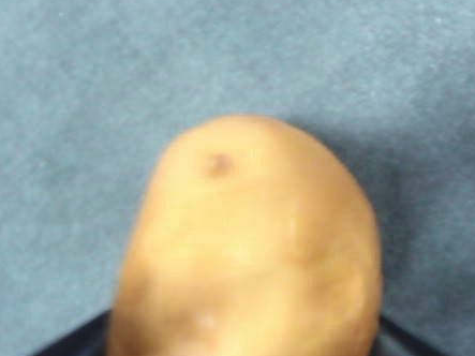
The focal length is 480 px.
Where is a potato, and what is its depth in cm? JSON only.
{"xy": [251, 248], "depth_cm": 8.6}
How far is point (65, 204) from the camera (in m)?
0.151
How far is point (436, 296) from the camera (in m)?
0.134
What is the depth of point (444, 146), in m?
0.135
